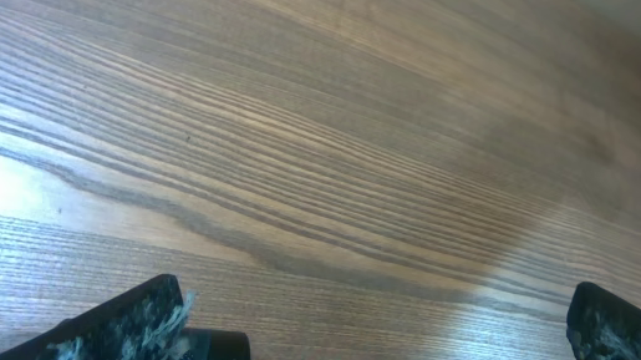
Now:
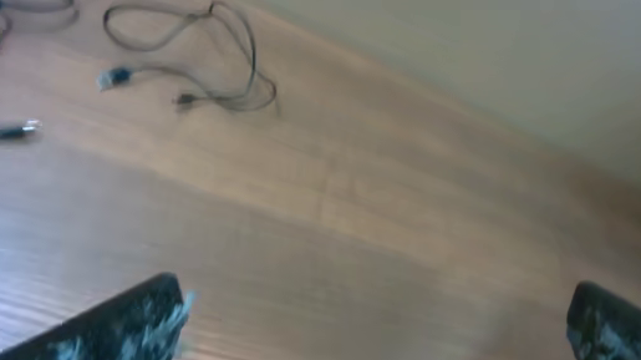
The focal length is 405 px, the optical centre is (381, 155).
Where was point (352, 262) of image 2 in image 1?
[366, 66]
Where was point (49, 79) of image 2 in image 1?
out of view
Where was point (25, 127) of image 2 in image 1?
out of view
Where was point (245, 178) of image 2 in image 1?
out of view
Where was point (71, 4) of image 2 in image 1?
out of view
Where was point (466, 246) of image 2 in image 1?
[469, 69]
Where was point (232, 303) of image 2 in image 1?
[266, 81]
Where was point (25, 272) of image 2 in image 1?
[107, 37]
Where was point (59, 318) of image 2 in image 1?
[138, 72]
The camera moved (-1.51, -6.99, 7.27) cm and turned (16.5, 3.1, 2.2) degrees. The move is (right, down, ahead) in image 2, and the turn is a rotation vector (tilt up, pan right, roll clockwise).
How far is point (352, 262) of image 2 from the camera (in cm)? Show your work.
Match in image 1: (366, 66)
Lens distortion: small
With the camera's turn undone = (366, 66) rotated by (-16.5, -3.1, -2.2) degrees = (343, 185)
Shift in y = 185 − 262 = -77 px
Pixels from centre = 185 − 155 = 30 px
Depth = (focal length × move down − pixels from centre × move ahead) / shift = (405 × (-6.99) − 30 × 7.27) / (-77) = (-2830.95 − 218.1) / (-77) = -3049.05 / (-77) = 39.6 cm
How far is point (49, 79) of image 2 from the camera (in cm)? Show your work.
Match in image 1: out of view, so can't triangulate
Estimated depth ≈ 36.9 cm
